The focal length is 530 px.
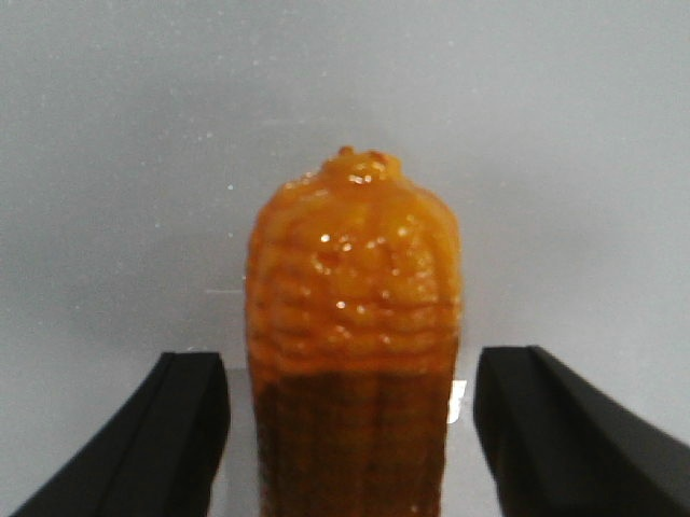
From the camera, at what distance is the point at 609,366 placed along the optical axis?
14.4cm

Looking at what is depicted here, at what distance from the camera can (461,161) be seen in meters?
0.134

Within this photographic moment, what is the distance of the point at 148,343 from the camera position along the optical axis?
14.0 cm

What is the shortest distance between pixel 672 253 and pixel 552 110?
49 mm

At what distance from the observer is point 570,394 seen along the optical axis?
88mm

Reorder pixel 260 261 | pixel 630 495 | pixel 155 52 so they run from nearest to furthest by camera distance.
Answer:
1. pixel 630 495
2. pixel 260 261
3. pixel 155 52

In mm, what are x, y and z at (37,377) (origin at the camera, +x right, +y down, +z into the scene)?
(-80, 35, 141)

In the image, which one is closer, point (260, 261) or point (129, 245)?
point (260, 261)

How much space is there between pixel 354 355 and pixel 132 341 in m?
0.074

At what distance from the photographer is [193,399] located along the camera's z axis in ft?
0.307

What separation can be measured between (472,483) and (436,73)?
4.34 inches

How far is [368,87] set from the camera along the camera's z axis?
13.0cm

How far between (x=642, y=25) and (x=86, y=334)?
159 mm

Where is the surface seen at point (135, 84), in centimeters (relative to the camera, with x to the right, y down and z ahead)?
(-5.0, -3.9, 12.9)

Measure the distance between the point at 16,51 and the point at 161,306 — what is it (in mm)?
70

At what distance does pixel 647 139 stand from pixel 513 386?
7.8 cm

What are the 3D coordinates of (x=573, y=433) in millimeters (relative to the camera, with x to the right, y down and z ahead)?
(36, 30, 84)

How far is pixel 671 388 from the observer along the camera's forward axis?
145 mm

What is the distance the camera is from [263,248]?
0.099 m

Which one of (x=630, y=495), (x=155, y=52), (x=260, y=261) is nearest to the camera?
(x=630, y=495)

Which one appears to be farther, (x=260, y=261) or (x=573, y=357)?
(x=573, y=357)

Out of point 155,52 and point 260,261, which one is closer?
point 260,261

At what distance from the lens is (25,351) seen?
0.140 m
